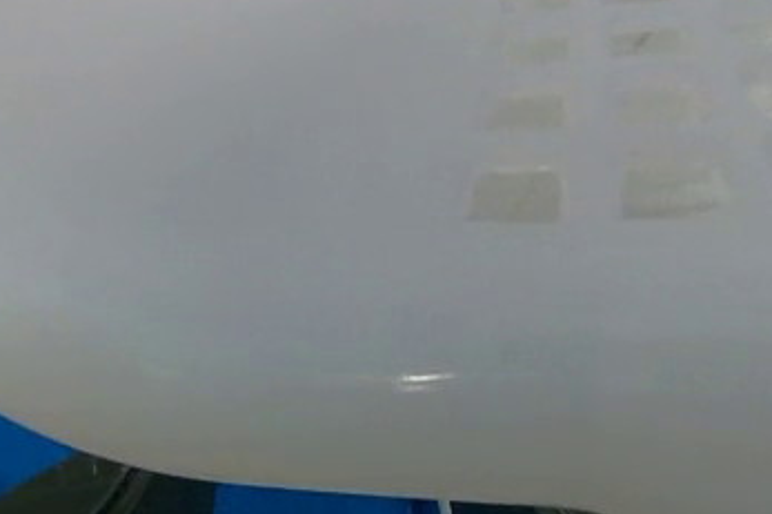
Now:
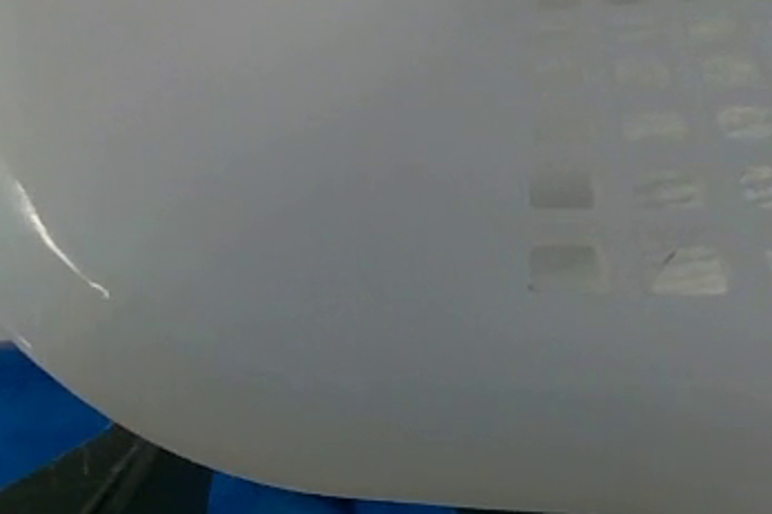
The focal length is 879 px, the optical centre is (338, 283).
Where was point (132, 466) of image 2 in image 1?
on the gripper
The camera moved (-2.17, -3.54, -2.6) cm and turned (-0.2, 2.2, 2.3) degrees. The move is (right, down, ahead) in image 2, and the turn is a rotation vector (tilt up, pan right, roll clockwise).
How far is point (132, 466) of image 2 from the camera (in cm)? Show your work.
Match in image 1: it moves with the camera, so can't triangulate
Estimated depth ≈ 9.9 cm
